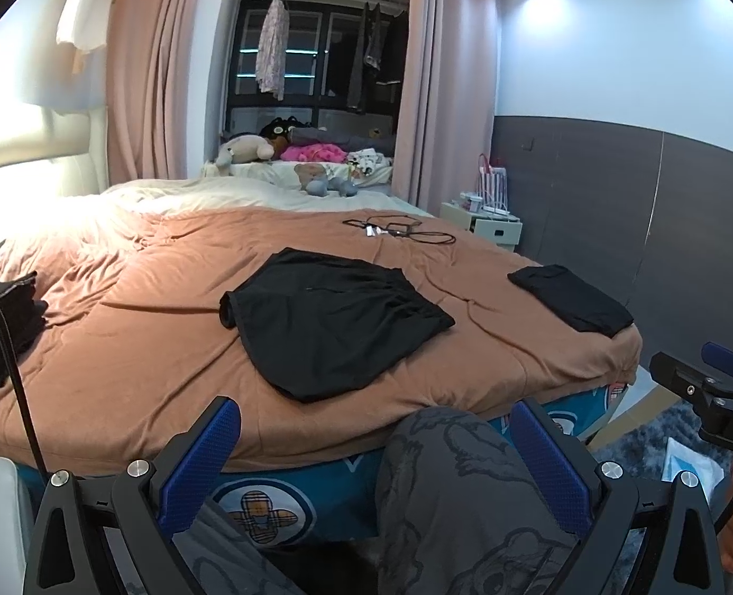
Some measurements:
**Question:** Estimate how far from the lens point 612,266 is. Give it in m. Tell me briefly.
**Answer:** Looks like 1.28 m.

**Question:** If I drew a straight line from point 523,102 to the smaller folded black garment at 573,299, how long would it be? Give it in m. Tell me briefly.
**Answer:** Around 1.72 m.

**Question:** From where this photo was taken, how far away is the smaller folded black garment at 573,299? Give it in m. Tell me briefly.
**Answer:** 0.67 m, roughly.

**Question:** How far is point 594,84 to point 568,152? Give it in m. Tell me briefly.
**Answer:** roughly 0.46 m

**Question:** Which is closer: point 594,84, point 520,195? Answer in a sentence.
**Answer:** Point 594,84 is closer.

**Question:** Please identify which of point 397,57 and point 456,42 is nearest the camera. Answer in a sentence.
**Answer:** The nearer one is point 456,42.

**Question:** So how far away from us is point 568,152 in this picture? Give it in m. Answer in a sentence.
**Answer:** It's about 1.44 m away.

